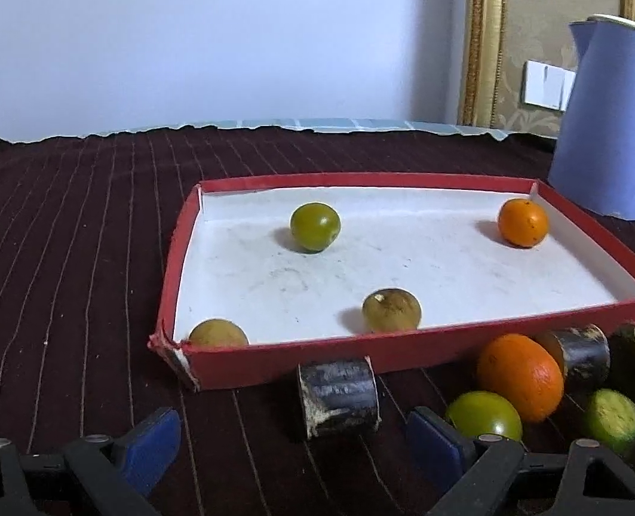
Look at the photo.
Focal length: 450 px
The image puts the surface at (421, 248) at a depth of 327 mm.
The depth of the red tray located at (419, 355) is 206 mm.
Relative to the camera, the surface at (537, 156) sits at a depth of 601 mm.
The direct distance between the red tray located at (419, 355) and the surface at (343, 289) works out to 84 mm.
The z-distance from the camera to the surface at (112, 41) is 823 mm.
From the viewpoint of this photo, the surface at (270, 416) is 188 mm away.
